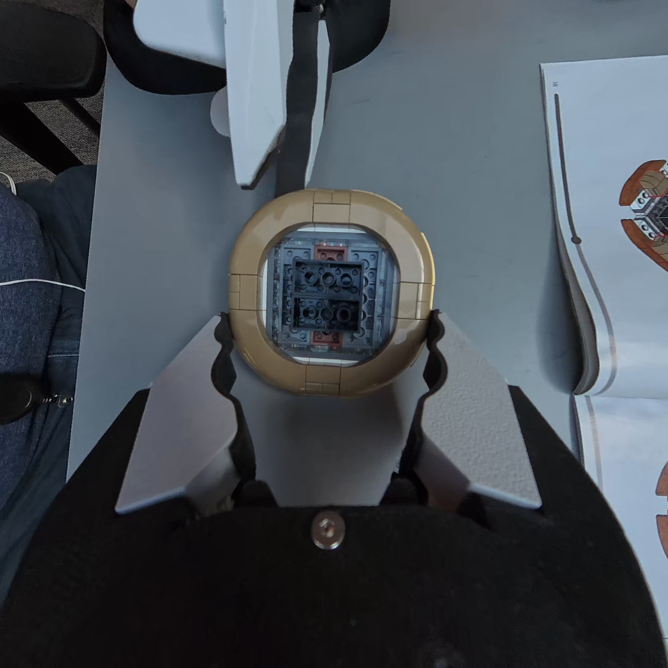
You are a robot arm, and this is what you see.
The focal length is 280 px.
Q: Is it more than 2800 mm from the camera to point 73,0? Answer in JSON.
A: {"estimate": false}
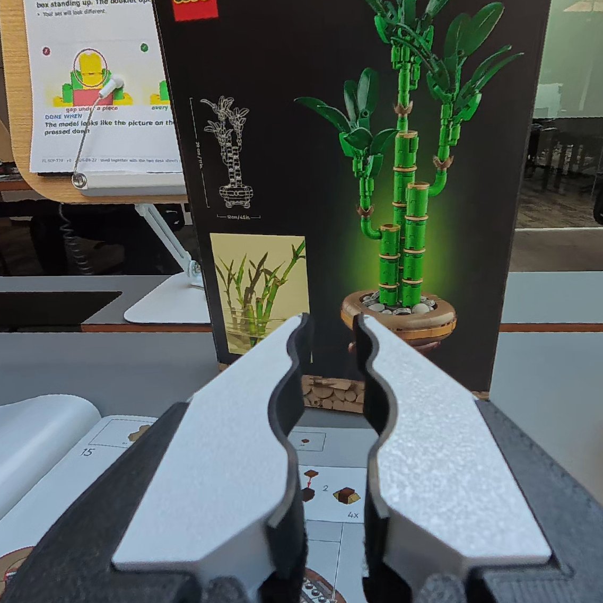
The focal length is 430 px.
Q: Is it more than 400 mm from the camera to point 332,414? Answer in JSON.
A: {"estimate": false}
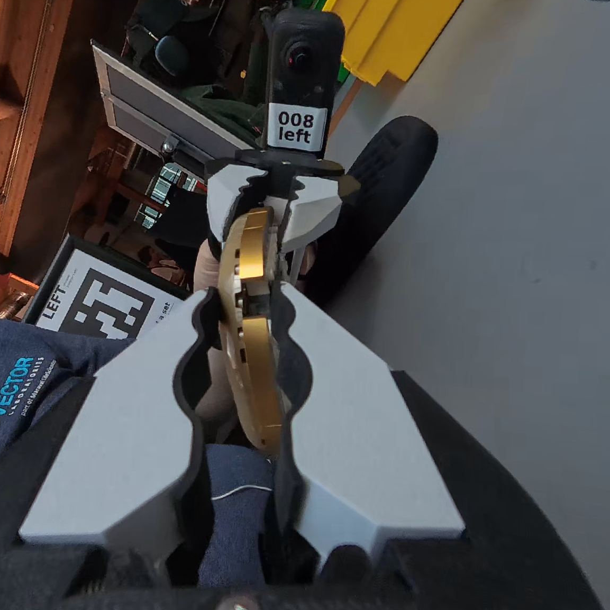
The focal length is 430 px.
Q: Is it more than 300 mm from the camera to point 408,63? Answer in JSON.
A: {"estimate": true}
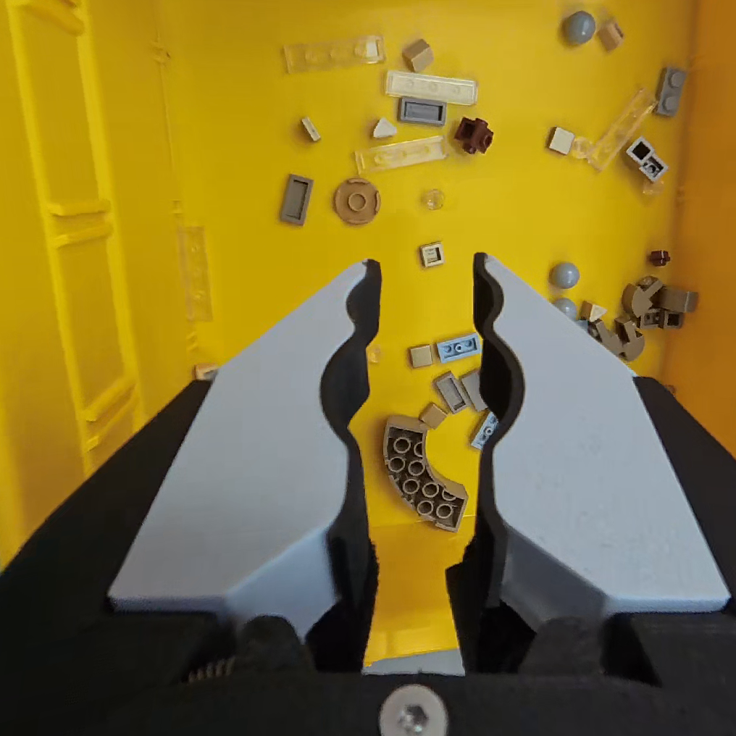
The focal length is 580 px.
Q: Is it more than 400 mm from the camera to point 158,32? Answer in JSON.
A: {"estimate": false}
